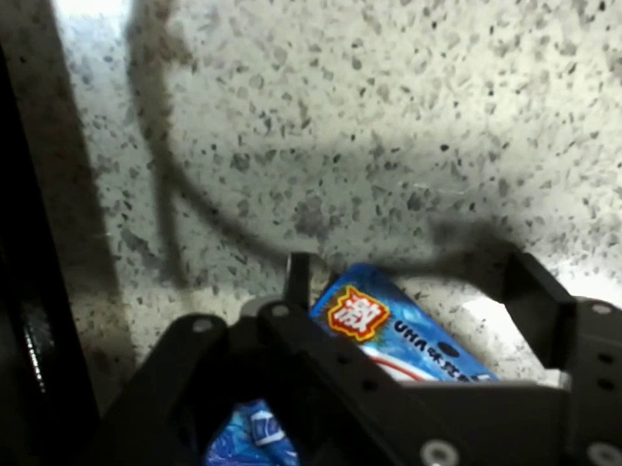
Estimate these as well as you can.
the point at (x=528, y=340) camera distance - 14.5 cm.
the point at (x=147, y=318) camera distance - 17.0 cm.
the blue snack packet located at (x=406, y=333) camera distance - 15.5 cm.
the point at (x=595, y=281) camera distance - 16.5 cm.
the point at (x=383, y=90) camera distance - 15.2 cm.
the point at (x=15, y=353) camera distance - 14.9 cm.
